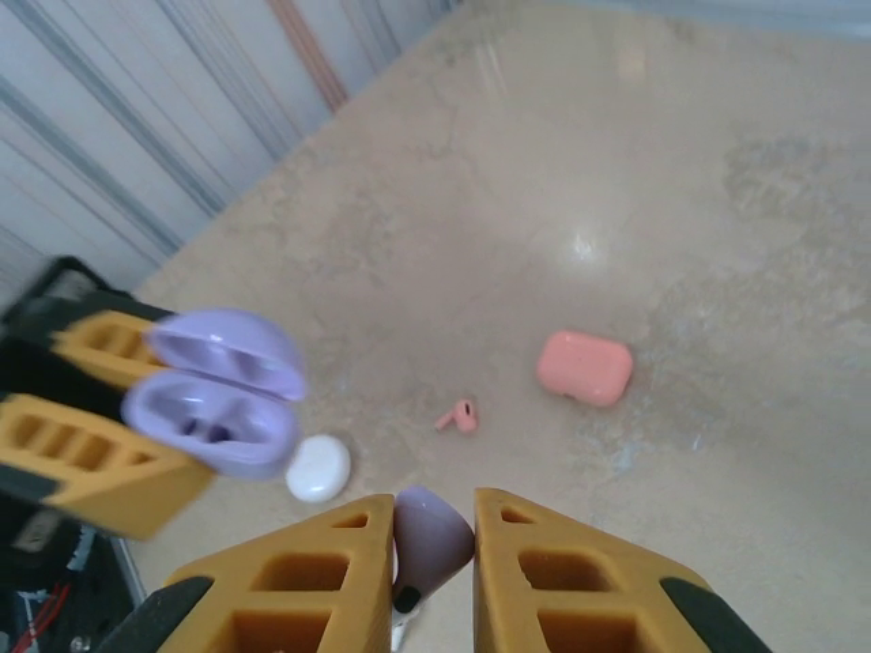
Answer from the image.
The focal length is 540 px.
Can the hand, opened 1.1 cm, get around the case lid at pixel (234, 346)? Yes or no?

No

Can the hand, opened 10 cm, get around the pink case at pixel (585, 367)? Yes or no?

Yes

Guess the length of the case lid at pixel (234, 346). Measure in cm. Just the number.

4.4

Which one is less deep in the scene, the coral-pink earbud at pixel (464, 414) or the case lid at pixel (234, 346)?

case lid

